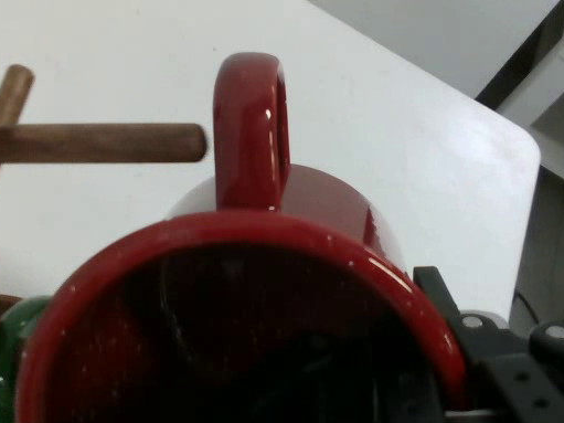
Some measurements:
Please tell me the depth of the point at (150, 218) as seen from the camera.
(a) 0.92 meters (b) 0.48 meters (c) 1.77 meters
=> (b)
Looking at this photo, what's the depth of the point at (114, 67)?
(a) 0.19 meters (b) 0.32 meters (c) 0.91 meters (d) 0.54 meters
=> (d)
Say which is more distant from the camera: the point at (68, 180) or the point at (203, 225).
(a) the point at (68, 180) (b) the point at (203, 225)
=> (a)
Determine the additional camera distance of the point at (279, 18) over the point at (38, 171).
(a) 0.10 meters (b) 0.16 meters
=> (b)
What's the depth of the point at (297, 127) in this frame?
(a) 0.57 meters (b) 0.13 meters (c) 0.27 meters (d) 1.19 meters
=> (a)
